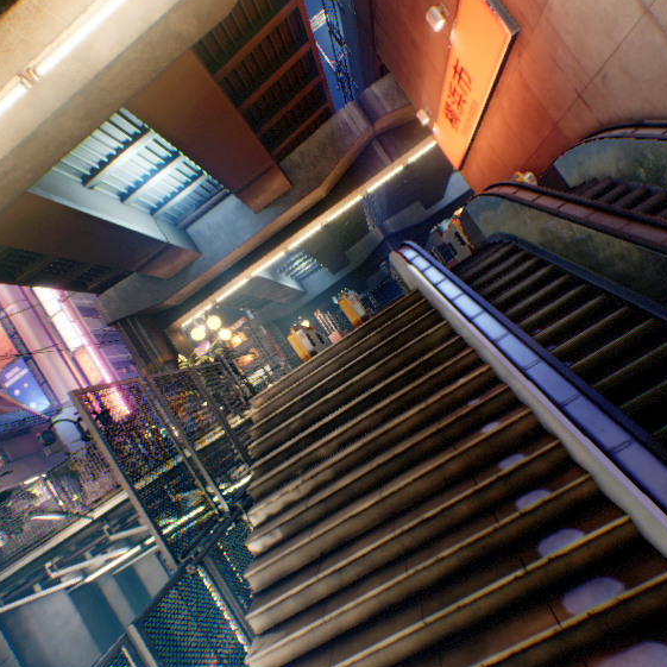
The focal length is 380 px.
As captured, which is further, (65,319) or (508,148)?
(65,319)

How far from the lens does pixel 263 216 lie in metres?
17.9

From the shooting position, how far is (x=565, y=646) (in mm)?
2850

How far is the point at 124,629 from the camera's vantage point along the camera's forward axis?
11.8m

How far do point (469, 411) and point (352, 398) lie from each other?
7.04ft

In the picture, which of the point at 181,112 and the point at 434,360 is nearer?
the point at 434,360

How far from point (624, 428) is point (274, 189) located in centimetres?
1655

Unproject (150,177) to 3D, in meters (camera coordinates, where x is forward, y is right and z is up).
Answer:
(14.07, -6.69, 5.69)

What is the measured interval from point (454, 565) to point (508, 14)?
9487 mm

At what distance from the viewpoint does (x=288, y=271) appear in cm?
3493

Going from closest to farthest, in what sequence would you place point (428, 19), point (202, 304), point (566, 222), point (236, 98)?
point (566, 222) → point (428, 19) → point (236, 98) → point (202, 304)

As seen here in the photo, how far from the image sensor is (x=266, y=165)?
15.1 m

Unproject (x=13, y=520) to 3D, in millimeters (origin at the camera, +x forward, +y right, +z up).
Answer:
(9926, -8298, -4858)

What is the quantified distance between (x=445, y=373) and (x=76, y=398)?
4.66m

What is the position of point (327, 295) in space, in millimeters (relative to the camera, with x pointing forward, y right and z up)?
(41217, -601, 4079)

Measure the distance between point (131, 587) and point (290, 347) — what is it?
2916 centimetres

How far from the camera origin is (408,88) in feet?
45.8

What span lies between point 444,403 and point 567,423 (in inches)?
74.4

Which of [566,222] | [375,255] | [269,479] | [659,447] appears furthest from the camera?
[375,255]

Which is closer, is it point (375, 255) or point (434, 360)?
point (434, 360)

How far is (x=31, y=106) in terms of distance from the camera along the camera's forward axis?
6.64 metres

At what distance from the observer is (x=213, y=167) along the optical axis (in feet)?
43.5

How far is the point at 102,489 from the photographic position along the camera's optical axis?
904cm
